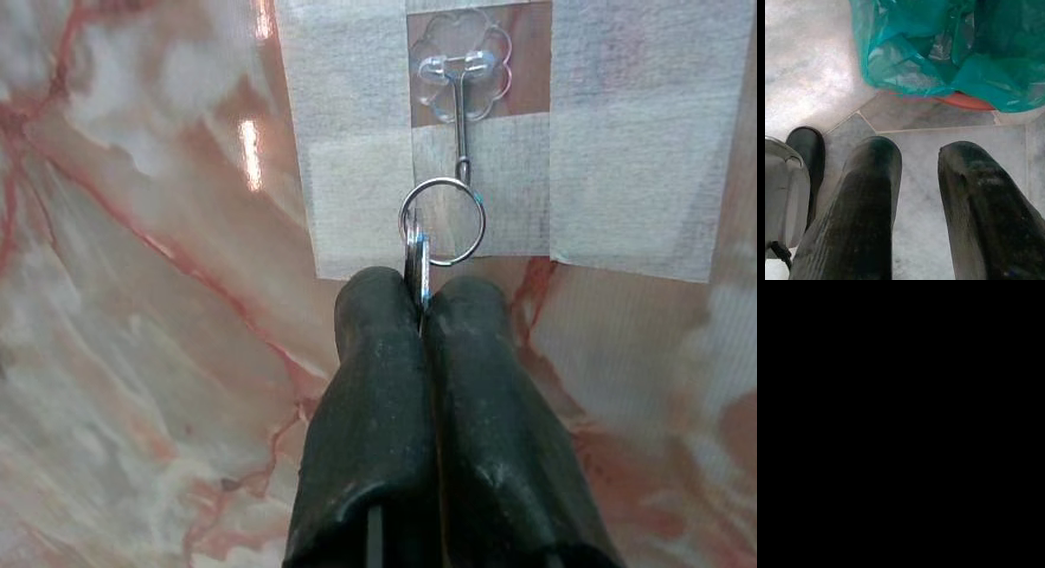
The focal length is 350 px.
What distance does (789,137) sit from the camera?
1.975ft

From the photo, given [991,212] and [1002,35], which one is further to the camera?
[1002,35]

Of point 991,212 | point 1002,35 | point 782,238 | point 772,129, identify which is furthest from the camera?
point 772,129

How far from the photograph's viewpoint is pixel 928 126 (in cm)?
63.1

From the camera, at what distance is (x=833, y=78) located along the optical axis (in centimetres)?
60.3

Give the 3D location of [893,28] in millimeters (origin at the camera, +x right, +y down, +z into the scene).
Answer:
(-12, -104, 320)

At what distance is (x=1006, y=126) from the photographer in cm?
64.1

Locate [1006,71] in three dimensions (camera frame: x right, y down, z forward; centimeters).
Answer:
(11.0, -7.5, 37.8)

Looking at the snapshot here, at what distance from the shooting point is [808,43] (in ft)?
1.94

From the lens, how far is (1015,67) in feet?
1.26

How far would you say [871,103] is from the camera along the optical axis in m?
0.61

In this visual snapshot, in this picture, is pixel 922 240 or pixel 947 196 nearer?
pixel 947 196

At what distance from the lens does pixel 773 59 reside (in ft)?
1.92

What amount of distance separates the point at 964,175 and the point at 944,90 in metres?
0.26

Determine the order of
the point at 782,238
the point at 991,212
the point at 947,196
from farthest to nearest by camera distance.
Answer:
the point at 782,238, the point at 947,196, the point at 991,212

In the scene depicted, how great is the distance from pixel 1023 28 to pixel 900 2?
0.19 metres

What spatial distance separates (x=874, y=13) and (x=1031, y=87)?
6.84 inches

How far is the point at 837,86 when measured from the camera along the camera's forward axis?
605mm

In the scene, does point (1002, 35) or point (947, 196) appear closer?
point (947, 196)

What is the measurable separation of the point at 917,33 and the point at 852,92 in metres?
0.28

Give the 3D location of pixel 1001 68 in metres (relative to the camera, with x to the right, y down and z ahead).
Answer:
(0.109, -0.080, 0.391)

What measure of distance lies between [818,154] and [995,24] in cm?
35.6

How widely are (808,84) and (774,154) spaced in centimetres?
31.9
